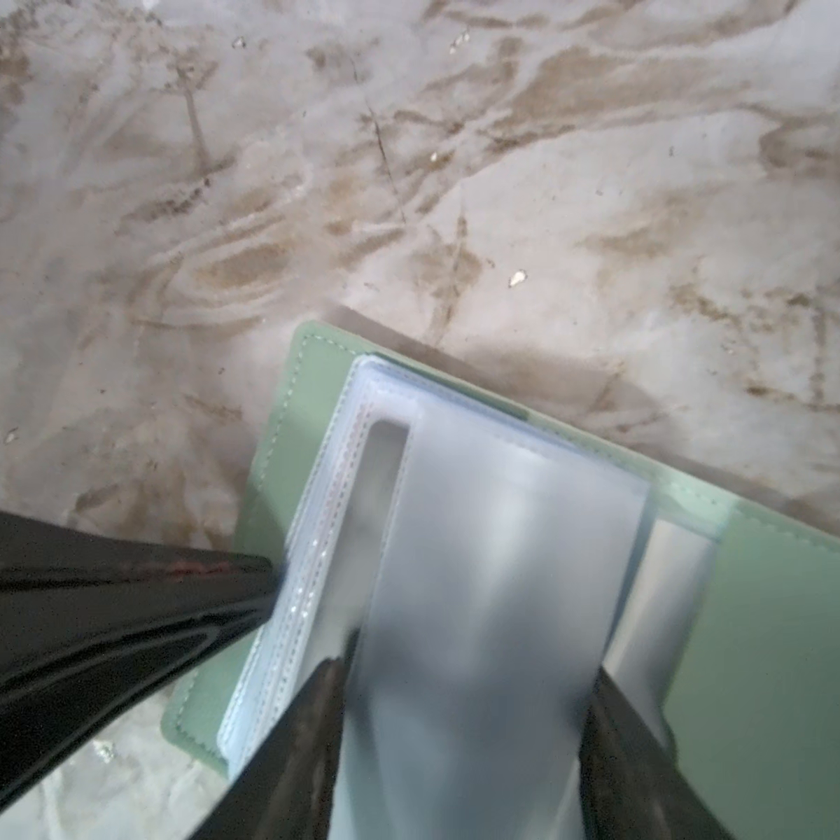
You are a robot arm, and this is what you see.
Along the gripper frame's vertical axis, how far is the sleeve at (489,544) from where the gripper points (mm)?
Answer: Go 28mm up.
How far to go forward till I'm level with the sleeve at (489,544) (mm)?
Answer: 6mm along the approach axis.
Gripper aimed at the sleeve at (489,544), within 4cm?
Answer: Yes
